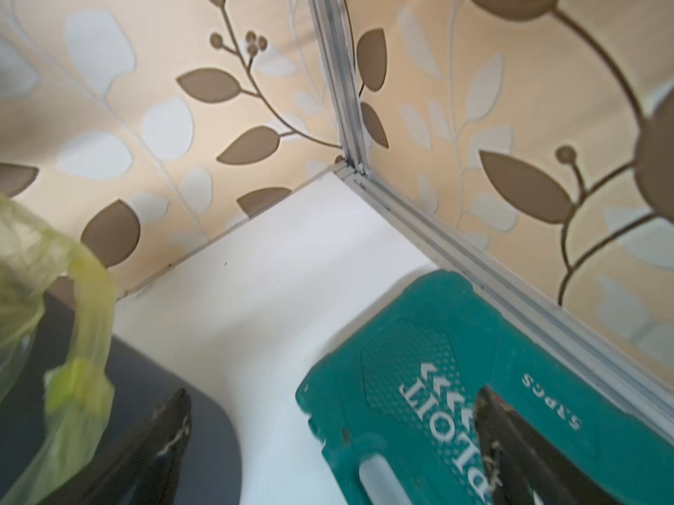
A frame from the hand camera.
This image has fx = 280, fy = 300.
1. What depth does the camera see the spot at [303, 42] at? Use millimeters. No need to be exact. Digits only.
429
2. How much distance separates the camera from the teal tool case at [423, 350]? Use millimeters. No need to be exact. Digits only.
253
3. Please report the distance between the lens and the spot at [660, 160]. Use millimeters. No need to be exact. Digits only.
198
